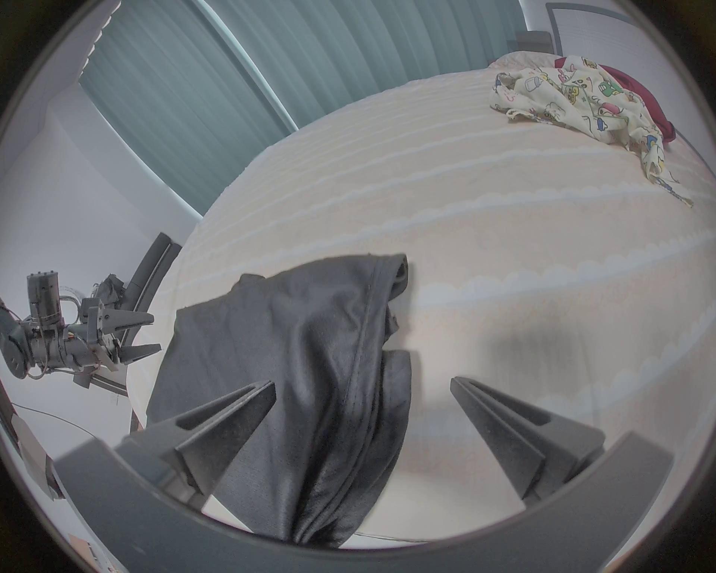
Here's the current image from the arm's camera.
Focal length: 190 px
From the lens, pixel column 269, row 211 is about 32.1 centimeters away.
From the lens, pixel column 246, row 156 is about 129.8 centimeters away.
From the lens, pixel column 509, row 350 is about 8.5 centimeters away.
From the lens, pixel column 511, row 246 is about 11.1 centimeters away.
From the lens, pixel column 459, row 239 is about 13.2 centimeters away.
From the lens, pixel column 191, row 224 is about 170.2 centimeters away.
